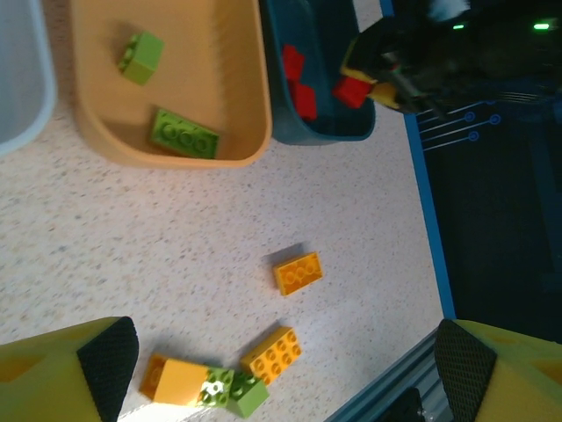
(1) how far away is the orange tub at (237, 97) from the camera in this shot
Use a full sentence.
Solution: The z-distance from the camera to the orange tub at (237, 97) is 35.4 centimetres.
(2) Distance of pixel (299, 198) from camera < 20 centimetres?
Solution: no
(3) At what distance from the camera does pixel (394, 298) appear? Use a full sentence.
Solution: Pixel (394, 298) has a depth from the camera of 53.7 centimetres.
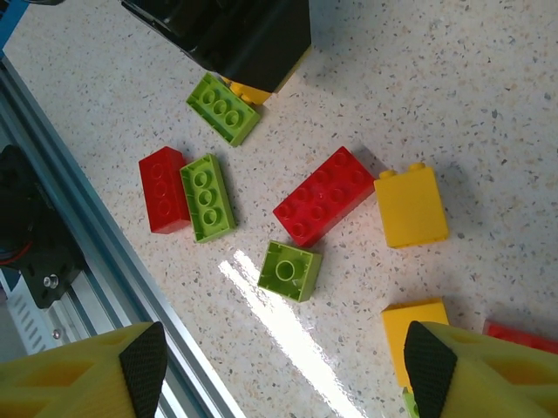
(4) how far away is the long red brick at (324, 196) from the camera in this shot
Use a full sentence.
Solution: The z-distance from the camera to the long red brick at (324, 196) is 21.6 centimetres.
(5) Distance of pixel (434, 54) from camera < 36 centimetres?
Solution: yes
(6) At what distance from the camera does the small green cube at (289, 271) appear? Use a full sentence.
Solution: The small green cube at (289, 271) has a depth from the camera of 22.1 centimetres.
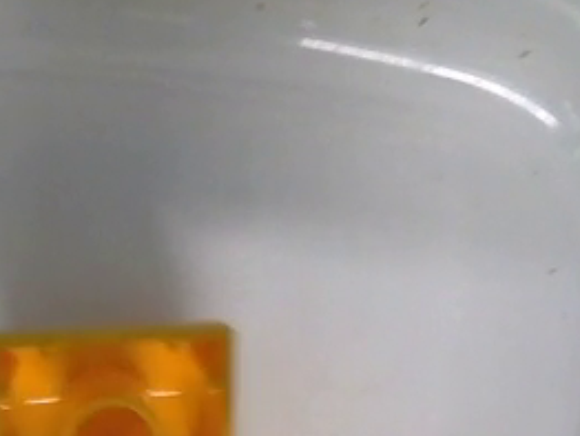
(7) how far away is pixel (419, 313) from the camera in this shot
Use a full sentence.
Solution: The z-distance from the camera to pixel (419, 313) is 14.1 centimetres.
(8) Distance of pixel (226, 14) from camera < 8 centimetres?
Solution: no
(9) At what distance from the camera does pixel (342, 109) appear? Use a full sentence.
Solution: Pixel (342, 109) has a depth from the camera of 13.5 centimetres.
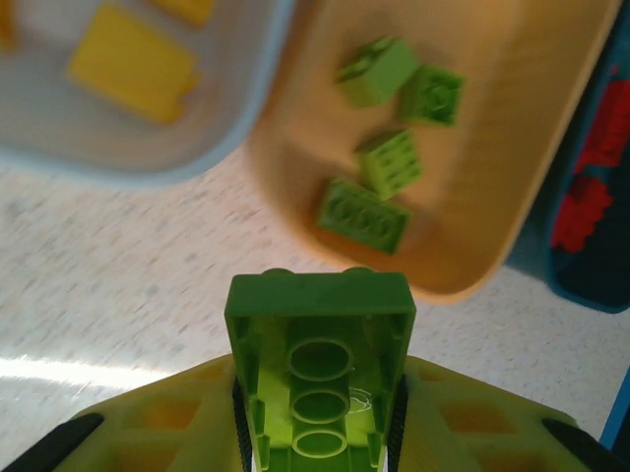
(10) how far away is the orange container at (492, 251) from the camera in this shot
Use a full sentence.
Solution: The z-distance from the camera to the orange container at (492, 251) is 22.9 centimetres.
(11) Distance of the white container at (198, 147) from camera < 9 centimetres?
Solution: no
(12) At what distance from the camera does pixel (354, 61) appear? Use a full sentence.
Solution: Pixel (354, 61) has a depth from the camera of 21.6 centimetres.
